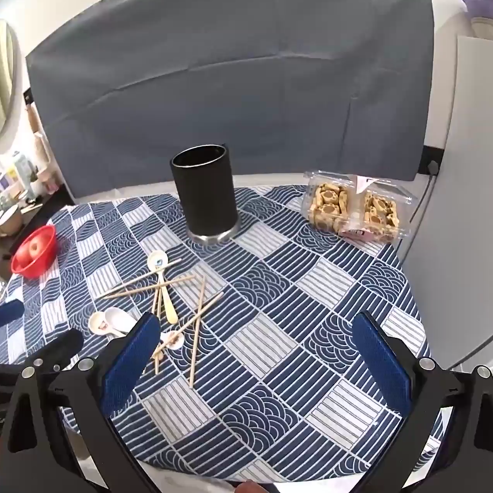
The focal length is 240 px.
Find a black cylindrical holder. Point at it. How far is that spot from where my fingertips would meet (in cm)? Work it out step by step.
Where the fingertips would meet: at (254, 312), depth ~ 12.9 cm
Black cylindrical holder: at (201, 170), depth ~ 36.0 cm
Ahead = object depth - fingertip depth = 36.0 - 12.9 = 23.1 cm
Right of the fingertips ~ -8.4 cm
Down from the fingertips ~ -15.7 cm
Straight-line distance = sqrt(ahead**2 + right**2 + down**2) = sqrt(23.1**2 + (-8.4)**2 + (-15.7)**2) = 29.2 cm
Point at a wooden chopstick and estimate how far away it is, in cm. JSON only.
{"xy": [201, 298], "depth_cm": 36.4}
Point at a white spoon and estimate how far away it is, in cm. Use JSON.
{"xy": [158, 257], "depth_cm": 42.9}
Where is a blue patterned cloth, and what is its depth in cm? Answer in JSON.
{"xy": [285, 401], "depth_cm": 24.5}
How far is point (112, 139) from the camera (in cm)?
55.1
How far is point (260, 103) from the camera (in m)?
0.48
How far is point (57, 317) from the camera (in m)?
0.34
